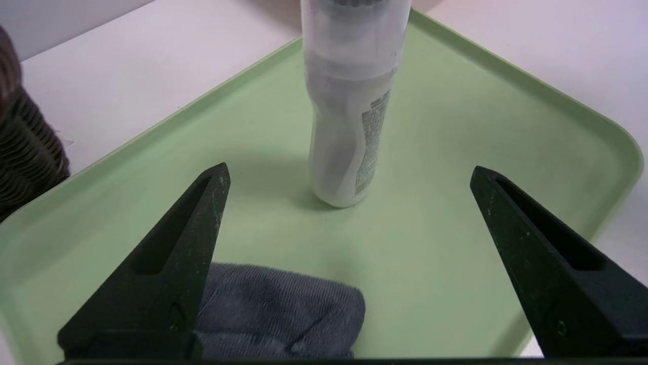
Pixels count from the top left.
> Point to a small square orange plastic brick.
I don't see the small square orange plastic brick anywhere in the frame.
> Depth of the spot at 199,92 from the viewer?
281 millimetres.
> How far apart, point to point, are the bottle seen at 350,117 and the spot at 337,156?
35 millimetres.
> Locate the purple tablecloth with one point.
I can't answer that: there isn't a purple tablecloth in the photo.
